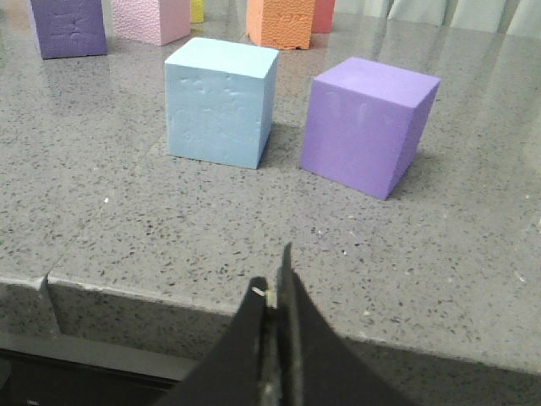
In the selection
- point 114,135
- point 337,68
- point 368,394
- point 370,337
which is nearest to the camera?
point 368,394

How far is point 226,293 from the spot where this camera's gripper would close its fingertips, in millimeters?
68

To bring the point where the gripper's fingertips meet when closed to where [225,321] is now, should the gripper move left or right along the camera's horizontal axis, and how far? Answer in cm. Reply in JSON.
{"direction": "left", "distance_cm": 2.1}

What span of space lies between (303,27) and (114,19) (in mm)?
208

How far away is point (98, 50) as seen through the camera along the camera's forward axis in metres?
0.403

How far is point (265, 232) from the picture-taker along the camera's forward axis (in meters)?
0.216

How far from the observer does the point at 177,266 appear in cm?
19.1

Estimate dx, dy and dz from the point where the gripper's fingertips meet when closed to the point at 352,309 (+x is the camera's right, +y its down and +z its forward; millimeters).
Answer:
(33, 18, 63)

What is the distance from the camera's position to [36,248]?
192 millimetres

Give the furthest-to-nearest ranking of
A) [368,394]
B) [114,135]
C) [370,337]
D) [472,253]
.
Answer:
[114,135] → [472,253] → [370,337] → [368,394]

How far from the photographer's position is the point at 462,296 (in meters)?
0.192

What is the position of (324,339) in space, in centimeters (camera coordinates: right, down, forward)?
(1.1, 2.8, 8.1)

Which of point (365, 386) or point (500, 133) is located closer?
point (365, 386)

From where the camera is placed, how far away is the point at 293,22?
0.470 metres

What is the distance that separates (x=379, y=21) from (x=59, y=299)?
2.068 ft

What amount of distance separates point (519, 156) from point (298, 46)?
0.273 m

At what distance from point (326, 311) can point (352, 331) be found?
1.3 centimetres

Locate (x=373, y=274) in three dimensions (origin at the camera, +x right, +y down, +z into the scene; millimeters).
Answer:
(50, 39, 198)

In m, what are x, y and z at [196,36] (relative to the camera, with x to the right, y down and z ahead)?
(-0.085, -0.185, 0.496)

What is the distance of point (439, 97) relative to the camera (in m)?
0.404

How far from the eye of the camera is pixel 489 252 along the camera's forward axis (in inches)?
8.66

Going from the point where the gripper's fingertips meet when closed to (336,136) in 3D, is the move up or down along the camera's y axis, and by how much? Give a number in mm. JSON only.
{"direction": "up", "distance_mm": 65}

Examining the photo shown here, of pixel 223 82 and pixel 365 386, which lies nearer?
pixel 365 386

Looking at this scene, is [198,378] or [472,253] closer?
[198,378]

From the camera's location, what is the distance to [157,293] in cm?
17.7

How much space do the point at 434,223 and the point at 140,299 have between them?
0.161 meters
